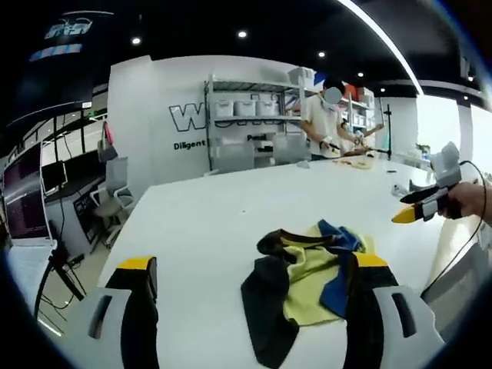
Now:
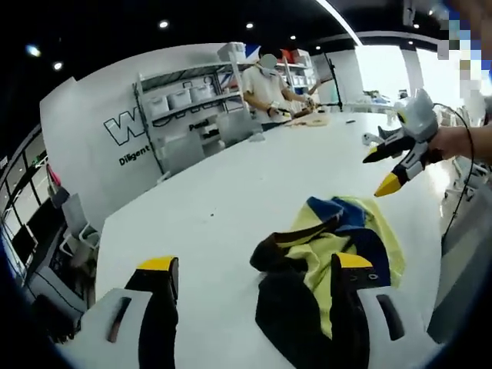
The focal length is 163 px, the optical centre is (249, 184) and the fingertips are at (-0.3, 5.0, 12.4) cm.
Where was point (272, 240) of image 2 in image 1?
[278, 234]
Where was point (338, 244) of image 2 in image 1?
[325, 257]
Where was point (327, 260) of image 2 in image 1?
[312, 266]
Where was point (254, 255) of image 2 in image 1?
[262, 241]
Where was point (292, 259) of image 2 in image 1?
[287, 252]
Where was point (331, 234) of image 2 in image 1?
[324, 249]
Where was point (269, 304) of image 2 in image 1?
[257, 276]
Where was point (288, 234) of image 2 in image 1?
[291, 235]
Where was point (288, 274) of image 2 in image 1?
[280, 259]
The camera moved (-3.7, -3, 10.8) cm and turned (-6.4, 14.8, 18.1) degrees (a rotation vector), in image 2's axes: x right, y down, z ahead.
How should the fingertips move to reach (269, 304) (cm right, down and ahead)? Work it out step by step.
Match in image 1: (257, 276)
Lens distortion: too large to triangulate
Estimated depth ≈ 19.0 cm
Right of the camera ≈ 2.8 cm
Down from the camera ≈ 17.6 cm
Offset = (right, down, depth) - fingertips = (2.8, 17.6, 19.0) - (-0.3, 5.0, 12.4) = (3.1, 12.6, 6.6) cm
Between the fingers? no
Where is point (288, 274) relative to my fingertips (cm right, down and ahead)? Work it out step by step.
Match in image 1: (280, 259)
Lens distortion: too large to triangulate
Estimated depth ≈ 20.6 cm
Right of the camera ≈ 5.6 cm
Down from the camera ≈ 13.0 cm
Offset = (right, down, depth) - fingertips = (5.6, 13.0, 20.6) - (-0.3, 5.0, 12.4) = (5.9, 8.0, 8.2) cm
Between the fingers? no
